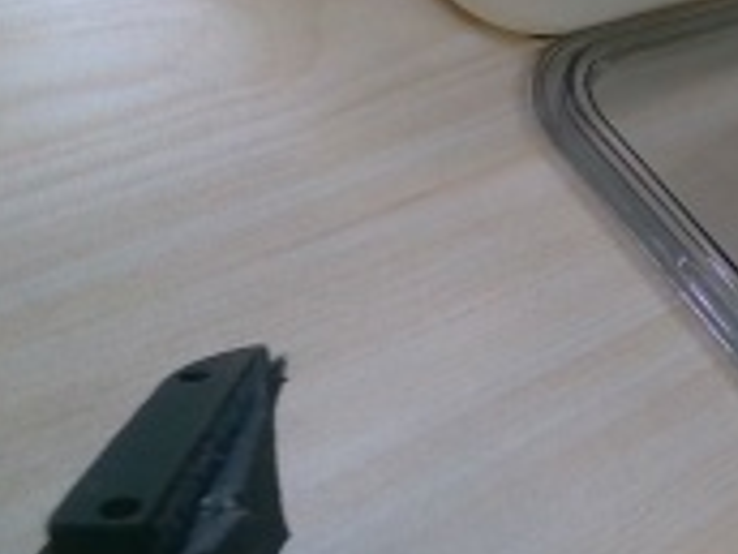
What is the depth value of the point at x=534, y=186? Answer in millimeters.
It's 202 mm away.

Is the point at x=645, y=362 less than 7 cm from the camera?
no

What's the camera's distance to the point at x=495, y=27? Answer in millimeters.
Close to 232 mm.

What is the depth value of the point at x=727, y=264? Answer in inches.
It's roughly 7.8 in from the lens.

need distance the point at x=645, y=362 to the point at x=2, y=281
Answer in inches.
Looks like 4.6 in.

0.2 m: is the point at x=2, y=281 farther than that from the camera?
no

